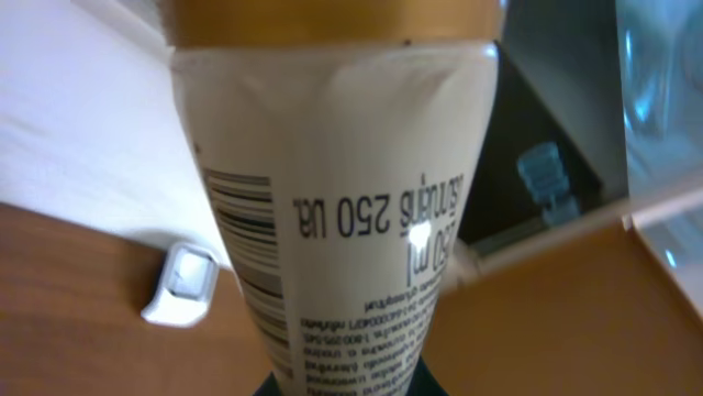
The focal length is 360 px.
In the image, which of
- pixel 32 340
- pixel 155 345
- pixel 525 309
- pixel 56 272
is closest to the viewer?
pixel 32 340

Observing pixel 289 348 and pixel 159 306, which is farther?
pixel 159 306

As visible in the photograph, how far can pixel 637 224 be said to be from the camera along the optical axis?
3.107 feet

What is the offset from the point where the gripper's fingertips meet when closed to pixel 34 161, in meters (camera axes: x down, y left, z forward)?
(-0.084, 0.424, 0.376)

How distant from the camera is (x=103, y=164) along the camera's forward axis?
0.495 meters

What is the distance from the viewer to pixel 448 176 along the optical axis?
63mm

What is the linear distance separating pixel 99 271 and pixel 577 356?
105.9cm

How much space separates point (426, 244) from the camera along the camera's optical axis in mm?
64

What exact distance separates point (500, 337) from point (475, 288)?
6.08 inches

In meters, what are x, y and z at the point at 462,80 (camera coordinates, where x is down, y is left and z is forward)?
(-0.020, -0.019, 0.060)

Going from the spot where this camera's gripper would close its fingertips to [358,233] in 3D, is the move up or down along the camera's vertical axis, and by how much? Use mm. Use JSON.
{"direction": "up", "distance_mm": 28}

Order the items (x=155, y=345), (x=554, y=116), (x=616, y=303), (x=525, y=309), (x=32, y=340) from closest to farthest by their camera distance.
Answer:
(x=32, y=340)
(x=155, y=345)
(x=554, y=116)
(x=616, y=303)
(x=525, y=309)

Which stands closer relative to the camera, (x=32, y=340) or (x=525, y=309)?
(x=32, y=340)

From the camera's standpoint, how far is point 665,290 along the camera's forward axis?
84.8 centimetres

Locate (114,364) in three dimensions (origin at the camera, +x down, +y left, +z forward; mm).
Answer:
(251, 360, 534)

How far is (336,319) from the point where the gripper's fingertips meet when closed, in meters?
0.034

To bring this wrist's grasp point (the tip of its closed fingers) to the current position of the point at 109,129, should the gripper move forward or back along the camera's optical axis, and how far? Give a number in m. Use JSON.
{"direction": "forward", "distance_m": 0.356}

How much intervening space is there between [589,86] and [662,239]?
566 mm

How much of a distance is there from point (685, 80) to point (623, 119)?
111mm

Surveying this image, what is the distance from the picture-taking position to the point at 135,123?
0.452m

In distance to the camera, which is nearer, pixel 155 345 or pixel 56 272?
pixel 56 272

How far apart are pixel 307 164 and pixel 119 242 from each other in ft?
2.310

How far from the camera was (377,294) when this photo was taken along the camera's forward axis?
63 millimetres

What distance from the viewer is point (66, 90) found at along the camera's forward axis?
0.402 meters

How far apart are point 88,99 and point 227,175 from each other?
0.469 m

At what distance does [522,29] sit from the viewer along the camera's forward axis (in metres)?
0.531

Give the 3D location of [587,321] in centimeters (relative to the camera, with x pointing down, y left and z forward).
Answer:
(31.5, -60.1, 90.4)
